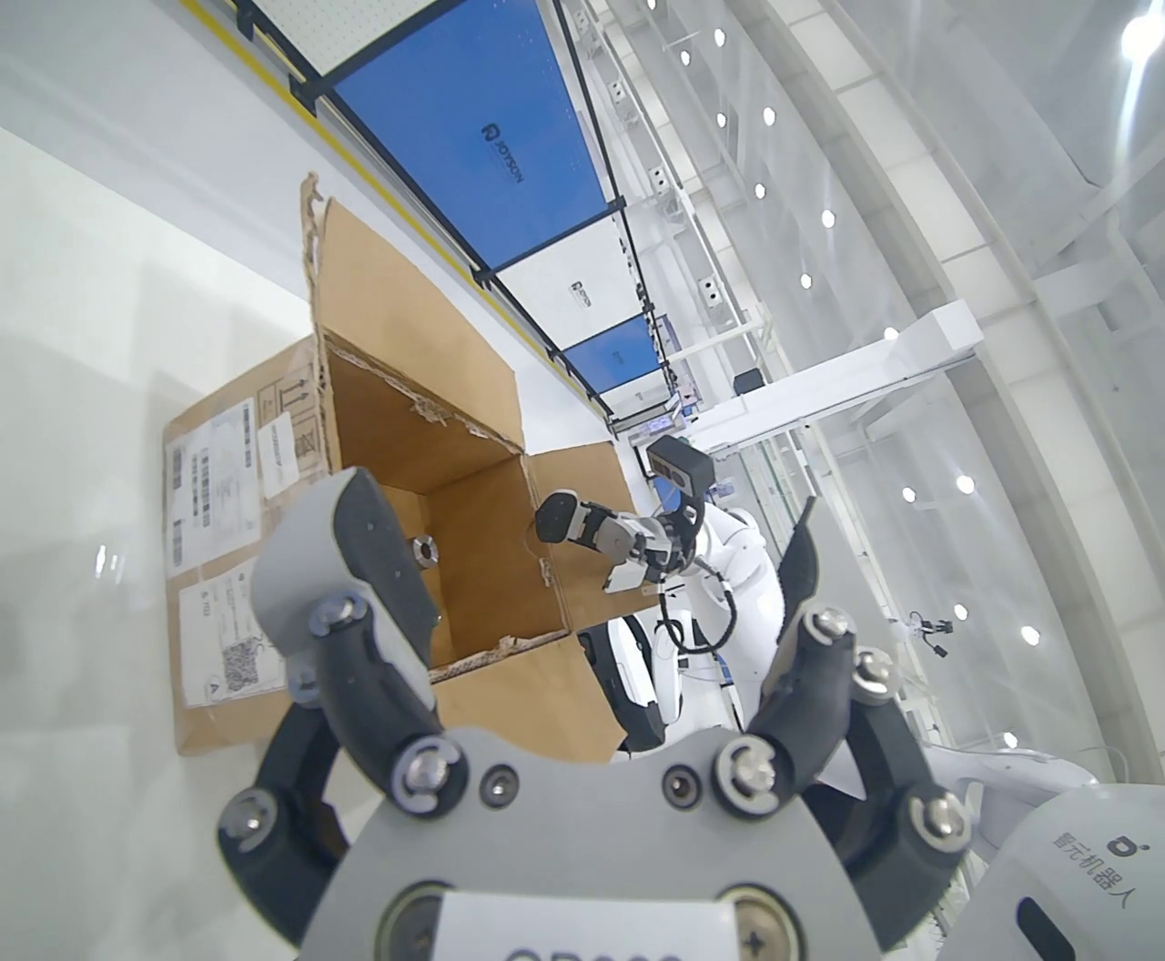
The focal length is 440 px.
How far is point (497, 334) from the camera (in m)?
3.153
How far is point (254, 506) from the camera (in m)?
0.265
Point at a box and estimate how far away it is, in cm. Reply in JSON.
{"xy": [394, 385], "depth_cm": 35.4}
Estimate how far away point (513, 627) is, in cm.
50.0
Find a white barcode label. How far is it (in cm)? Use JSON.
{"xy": [277, 439], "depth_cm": 26.9}
